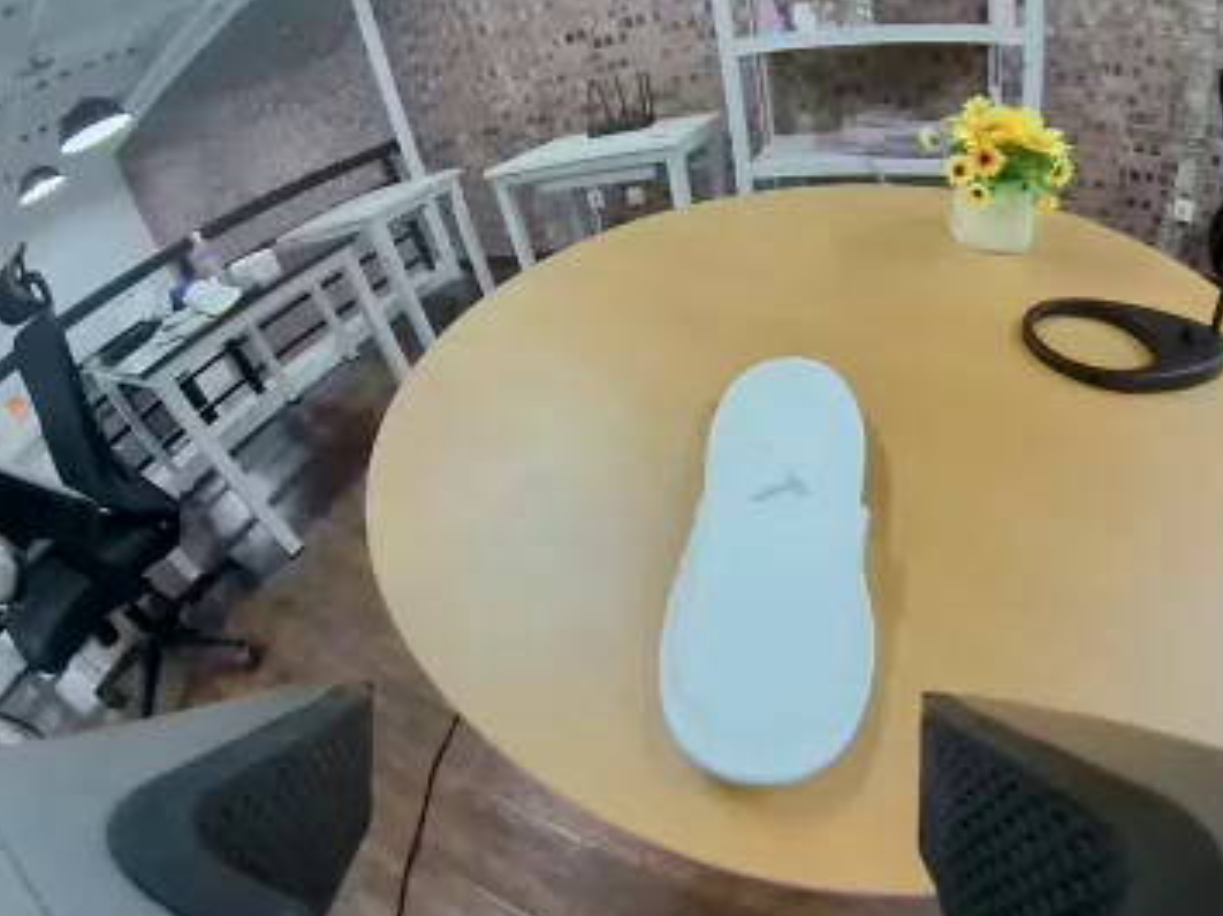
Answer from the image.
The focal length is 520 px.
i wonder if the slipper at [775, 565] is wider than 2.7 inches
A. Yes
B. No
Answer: A
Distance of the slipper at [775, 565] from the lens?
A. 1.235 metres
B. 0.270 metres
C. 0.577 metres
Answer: B
